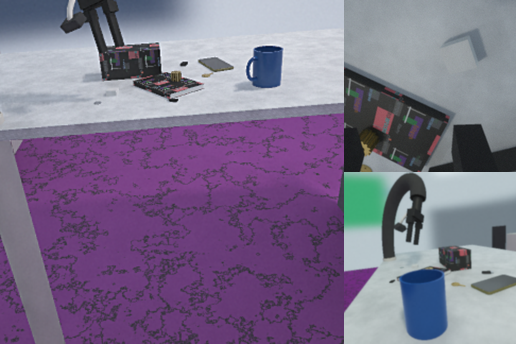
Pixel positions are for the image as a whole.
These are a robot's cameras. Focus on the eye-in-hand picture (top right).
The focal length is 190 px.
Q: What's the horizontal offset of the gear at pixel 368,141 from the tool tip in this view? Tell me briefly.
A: 64 millimeters left, approximately.
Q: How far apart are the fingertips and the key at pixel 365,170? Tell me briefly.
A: My estimate: 304 millimeters.
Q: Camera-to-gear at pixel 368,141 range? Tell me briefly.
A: Roughly 265 millimeters from the viewpoint.
